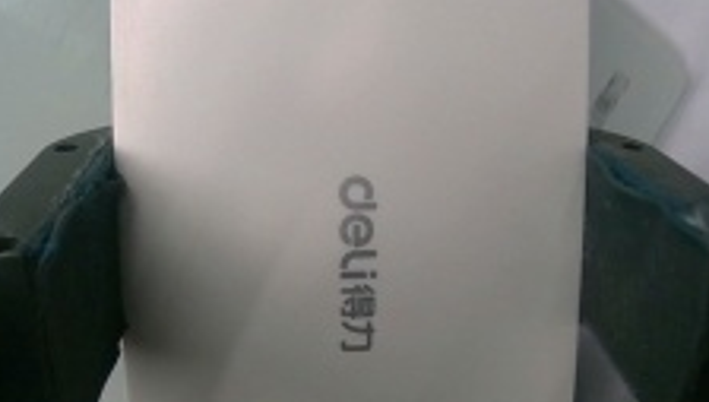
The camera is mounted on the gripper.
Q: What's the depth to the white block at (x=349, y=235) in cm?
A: 8.5
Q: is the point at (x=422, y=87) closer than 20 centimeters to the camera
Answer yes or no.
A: Yes.
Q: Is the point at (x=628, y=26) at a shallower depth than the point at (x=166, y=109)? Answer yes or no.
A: No.
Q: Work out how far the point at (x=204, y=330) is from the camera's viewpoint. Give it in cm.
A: 8.6
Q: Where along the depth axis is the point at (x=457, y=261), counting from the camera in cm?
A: 8.7
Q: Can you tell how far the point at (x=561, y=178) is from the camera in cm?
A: 8.7
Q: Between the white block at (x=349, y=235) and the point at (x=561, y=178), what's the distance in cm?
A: 2.7
